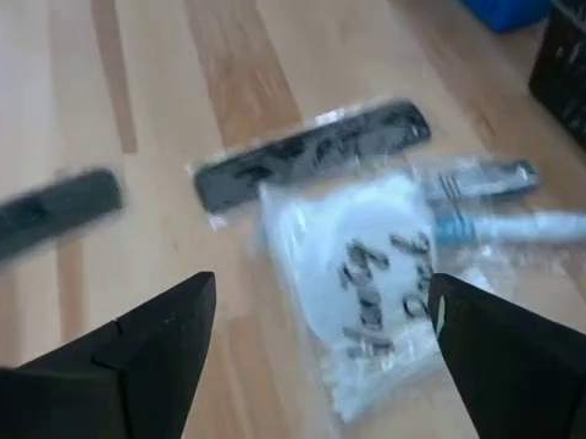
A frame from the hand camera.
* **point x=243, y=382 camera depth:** 15.5 cm
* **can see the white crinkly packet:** Yes
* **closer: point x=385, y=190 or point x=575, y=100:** Point x=385, y=190
